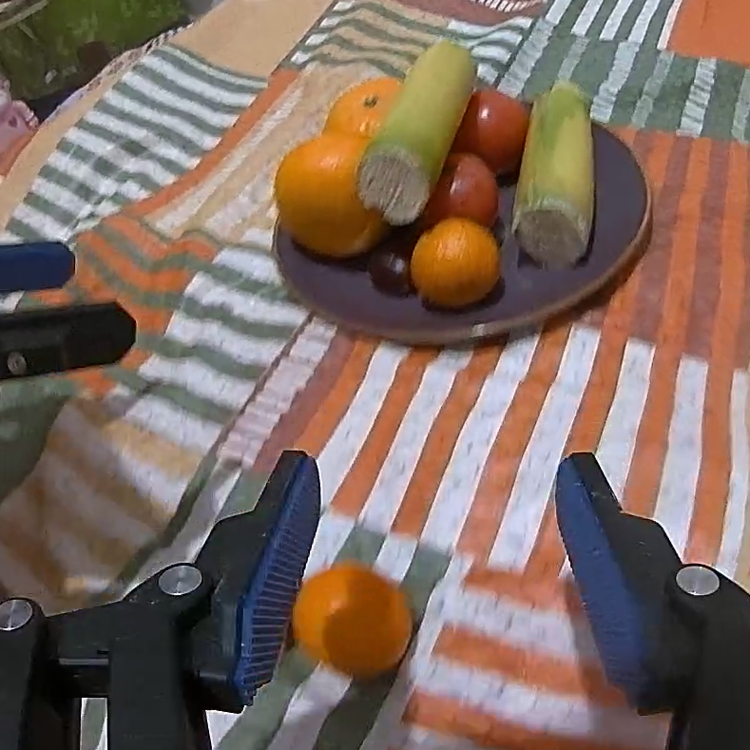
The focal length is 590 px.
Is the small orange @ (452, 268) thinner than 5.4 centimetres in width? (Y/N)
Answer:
Y
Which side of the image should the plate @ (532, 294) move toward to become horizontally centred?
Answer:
Left
